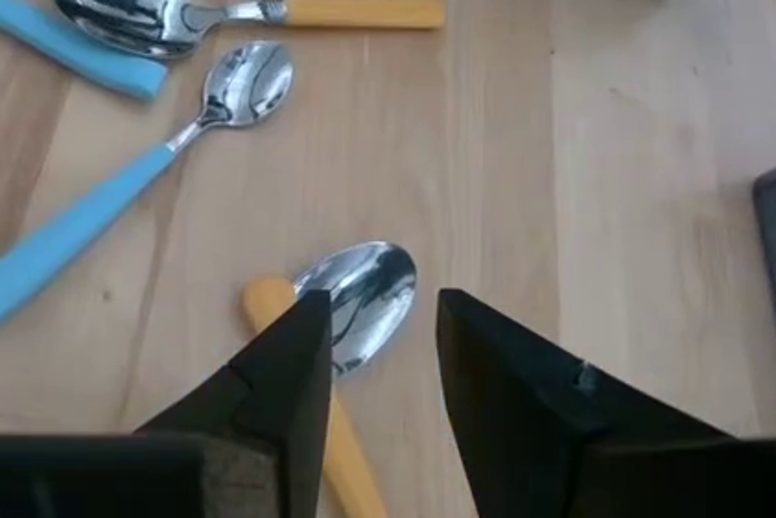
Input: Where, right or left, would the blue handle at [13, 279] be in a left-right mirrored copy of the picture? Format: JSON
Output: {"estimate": "right"}
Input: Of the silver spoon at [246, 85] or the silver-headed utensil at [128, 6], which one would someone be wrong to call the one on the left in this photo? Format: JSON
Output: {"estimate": "the silver spoon"}
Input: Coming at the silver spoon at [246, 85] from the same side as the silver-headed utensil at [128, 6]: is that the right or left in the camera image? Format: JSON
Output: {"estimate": "left"}
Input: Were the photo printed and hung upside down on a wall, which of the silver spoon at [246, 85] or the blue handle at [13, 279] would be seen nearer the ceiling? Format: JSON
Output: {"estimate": "the blue handle"}
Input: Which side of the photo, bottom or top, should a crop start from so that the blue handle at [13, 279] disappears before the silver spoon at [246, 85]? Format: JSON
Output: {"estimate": "bottom"}
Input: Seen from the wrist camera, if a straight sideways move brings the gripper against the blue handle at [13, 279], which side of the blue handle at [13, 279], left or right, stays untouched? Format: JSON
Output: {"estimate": "left"}
